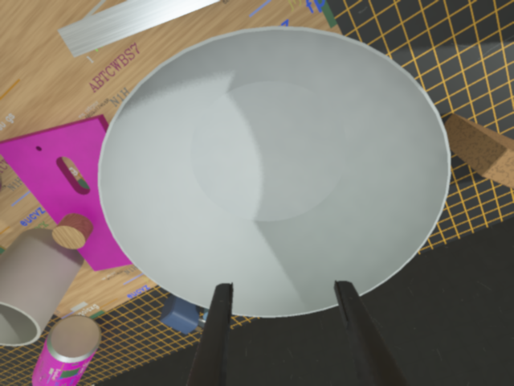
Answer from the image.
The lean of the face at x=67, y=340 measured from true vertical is 0°.
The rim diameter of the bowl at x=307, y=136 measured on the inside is 25.0 centimeters.
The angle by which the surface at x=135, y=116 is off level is 68°.
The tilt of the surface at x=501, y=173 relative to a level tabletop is 0°.
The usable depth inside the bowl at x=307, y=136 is 8.7 centimeters.
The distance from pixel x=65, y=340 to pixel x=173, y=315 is 15.3 centimeters.
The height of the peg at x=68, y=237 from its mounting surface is 2.1 centimeters.
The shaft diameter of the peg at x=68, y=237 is 3.2 centimeters.
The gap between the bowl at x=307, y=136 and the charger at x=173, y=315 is 12.2 centimeters.
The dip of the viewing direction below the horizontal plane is 56°.
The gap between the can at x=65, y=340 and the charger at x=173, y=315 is 10.3 centimeters.
